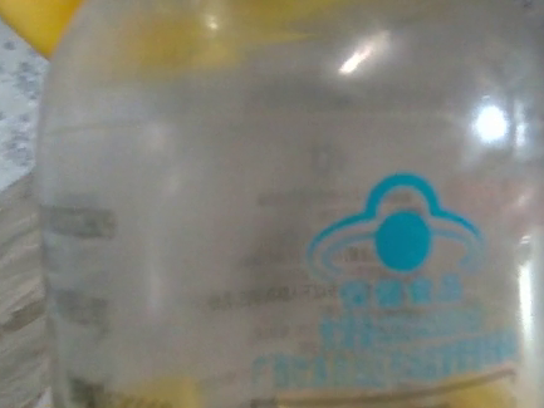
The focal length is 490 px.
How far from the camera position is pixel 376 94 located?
0.179ft

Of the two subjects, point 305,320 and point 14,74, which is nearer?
point 305,320

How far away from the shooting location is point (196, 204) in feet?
0.17

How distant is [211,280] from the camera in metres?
0.05

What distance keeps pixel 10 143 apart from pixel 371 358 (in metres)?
0.69

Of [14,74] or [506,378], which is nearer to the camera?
[506,378]

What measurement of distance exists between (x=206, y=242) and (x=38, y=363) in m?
0.40

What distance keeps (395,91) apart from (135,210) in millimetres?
32

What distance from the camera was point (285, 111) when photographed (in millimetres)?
54

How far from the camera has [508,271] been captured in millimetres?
54

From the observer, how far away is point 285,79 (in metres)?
0.06

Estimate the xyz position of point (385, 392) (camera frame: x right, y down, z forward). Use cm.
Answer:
(1.1, 1.9, 4.9)

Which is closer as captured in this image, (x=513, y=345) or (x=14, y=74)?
(x=513, y=345)

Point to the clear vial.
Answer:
(303, 230)

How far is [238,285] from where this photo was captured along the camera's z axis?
52 millimetres

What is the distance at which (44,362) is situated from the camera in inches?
15.41

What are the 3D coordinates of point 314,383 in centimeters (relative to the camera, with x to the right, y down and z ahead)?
(0.4, 1.8, 4.9)
